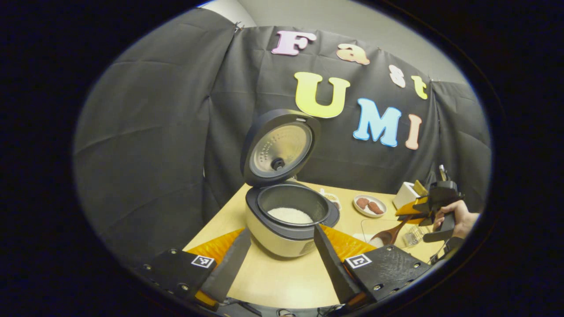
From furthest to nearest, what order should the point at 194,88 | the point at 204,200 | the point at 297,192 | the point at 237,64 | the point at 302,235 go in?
the point at 204,200 → the point at 237,64 → the point at 194,88 → the point at 297,192 → the point at 302,235

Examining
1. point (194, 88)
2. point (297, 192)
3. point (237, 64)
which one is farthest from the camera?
point (237, 64)

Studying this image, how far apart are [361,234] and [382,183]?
2.175 ft

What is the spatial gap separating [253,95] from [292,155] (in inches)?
24.16

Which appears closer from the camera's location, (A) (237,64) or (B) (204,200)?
(A) (237,64)

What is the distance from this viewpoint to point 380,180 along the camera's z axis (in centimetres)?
90.1

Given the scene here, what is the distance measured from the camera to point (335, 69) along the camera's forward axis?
69.3cm

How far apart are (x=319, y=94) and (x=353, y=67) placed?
37.7cm

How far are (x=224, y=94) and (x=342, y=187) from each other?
3.638ft

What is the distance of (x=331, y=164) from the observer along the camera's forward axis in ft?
2.98

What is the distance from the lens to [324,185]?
0.96m

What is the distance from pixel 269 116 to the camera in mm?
316

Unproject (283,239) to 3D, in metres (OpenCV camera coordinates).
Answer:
(0.003, 0.200, 0.279)

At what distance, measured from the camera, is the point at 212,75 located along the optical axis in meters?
0.70

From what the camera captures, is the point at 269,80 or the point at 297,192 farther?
the point at 269,80

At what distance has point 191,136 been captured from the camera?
27.71 inches

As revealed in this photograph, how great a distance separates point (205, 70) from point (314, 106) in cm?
77.7

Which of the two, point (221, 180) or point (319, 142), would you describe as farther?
point (221, 180)

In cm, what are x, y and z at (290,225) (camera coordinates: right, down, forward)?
(1.7, 17.0, 30.7)

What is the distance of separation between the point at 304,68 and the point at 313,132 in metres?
0.67

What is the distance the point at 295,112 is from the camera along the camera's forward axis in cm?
32.8

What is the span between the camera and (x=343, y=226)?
516 mm

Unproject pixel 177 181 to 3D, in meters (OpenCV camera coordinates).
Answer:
(-0.613, 0.125, 0.645)
